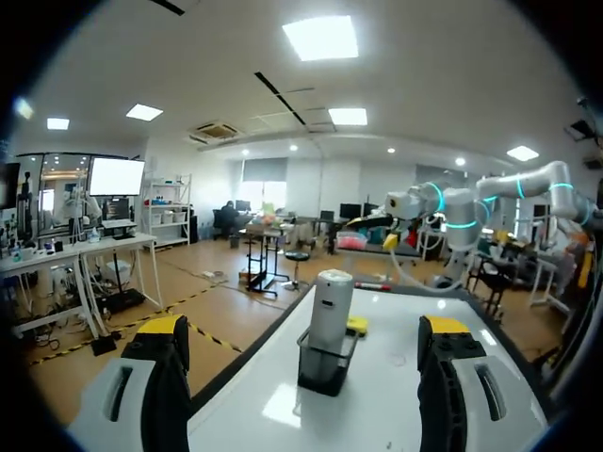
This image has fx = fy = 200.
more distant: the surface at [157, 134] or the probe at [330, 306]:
surface at [157, 134]
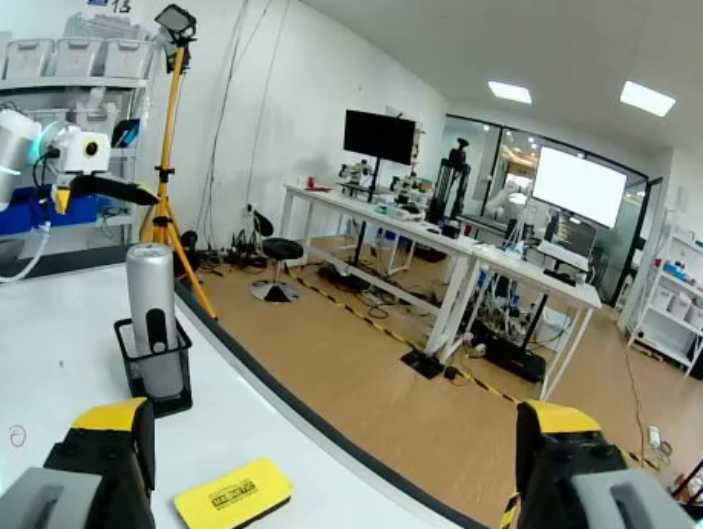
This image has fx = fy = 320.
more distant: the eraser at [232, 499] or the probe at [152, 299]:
probe
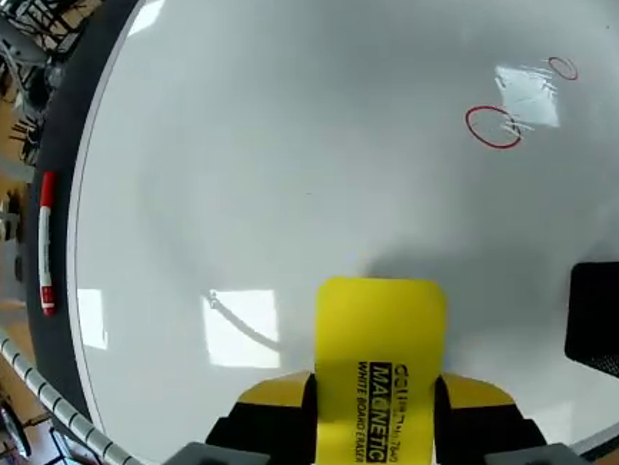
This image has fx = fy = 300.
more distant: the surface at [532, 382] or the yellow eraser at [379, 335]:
surface at [532, 382]
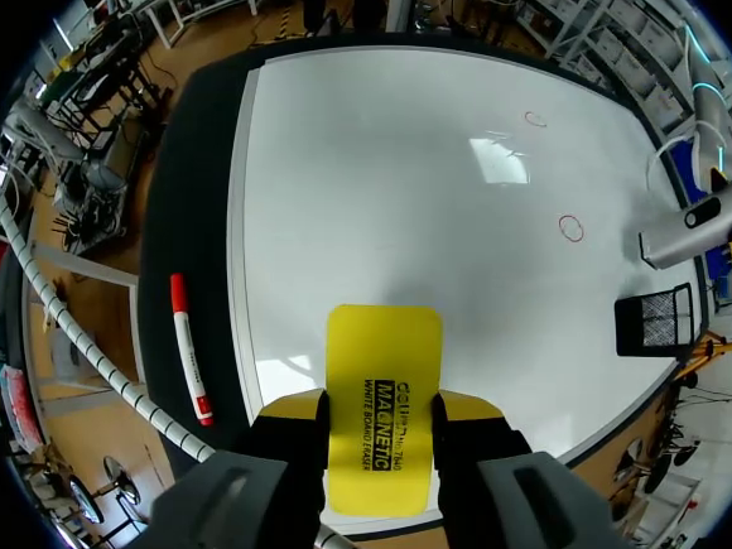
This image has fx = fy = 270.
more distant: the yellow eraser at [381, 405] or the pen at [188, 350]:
pen
